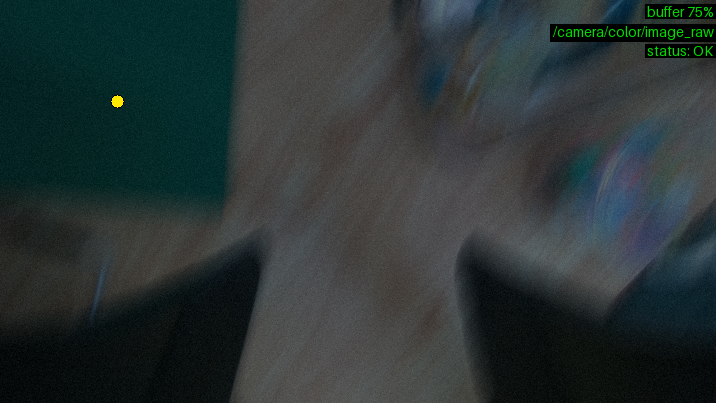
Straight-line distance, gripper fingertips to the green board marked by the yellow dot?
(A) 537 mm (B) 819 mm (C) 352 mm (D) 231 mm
(D) 231 mm
